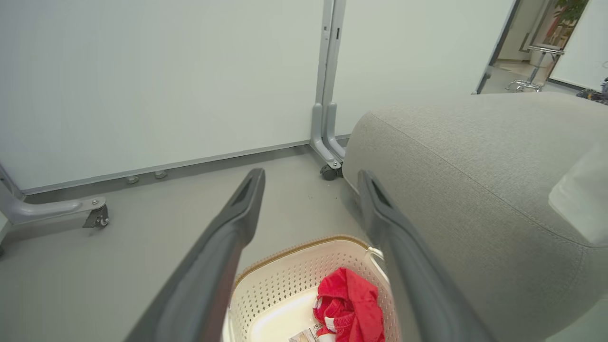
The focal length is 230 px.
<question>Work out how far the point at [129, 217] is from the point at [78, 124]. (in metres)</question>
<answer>0.29 m</answer>
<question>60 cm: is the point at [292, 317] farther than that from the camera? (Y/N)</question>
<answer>N</answer>
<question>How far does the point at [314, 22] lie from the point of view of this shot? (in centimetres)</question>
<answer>Somewhere near 74 cm.</answer>
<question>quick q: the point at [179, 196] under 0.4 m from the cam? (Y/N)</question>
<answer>N</answer>
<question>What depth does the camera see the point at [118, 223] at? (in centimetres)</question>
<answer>Maybe 66 cm.</answer>
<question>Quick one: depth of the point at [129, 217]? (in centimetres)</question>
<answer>The camera is 68 cm from the point at [129, 217].</answer>
